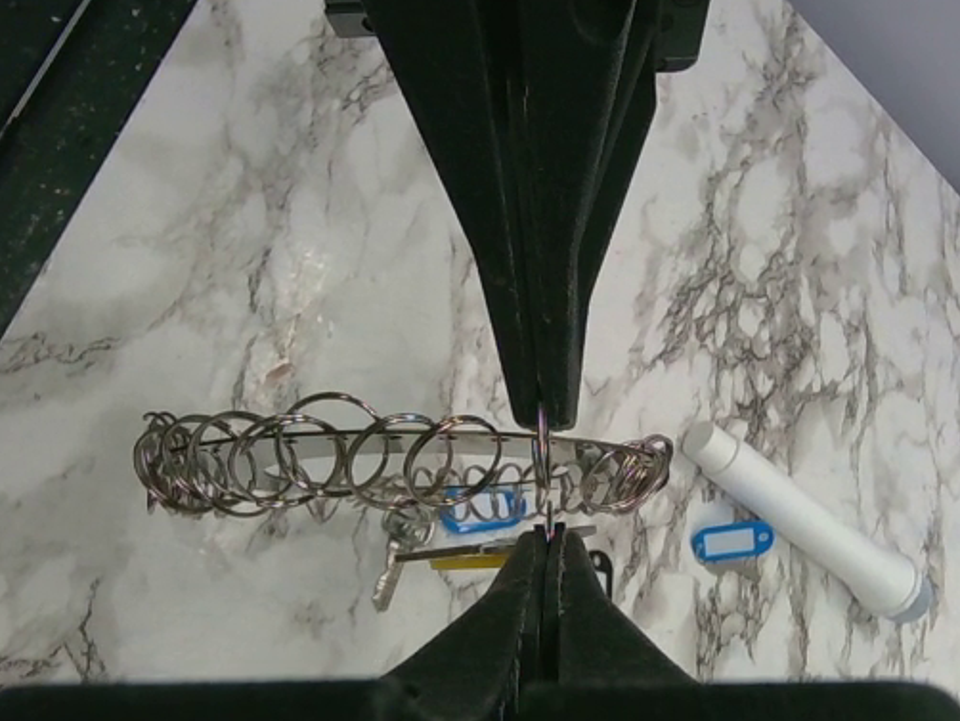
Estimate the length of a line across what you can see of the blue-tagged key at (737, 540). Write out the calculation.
Real span ≈ 4.9 cm
Opposite edges: (693, 548), (774, 535)
Span in pixels = √((774 - 693)² + (548 - 535)²) = 82 px
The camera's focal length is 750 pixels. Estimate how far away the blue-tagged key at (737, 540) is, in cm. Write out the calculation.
Distance from the camera = focal length · real span / span in pixels = 750 · 4.9 / 82 = 44.8 cm
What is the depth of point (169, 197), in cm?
30.3
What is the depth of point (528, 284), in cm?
13.4
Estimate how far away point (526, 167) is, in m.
0.12
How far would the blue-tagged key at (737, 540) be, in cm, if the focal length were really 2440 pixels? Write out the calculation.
Distance from the camera = focal length · real span / span in pixels = 2440 · 4.9 / 82 = 145.8 cm
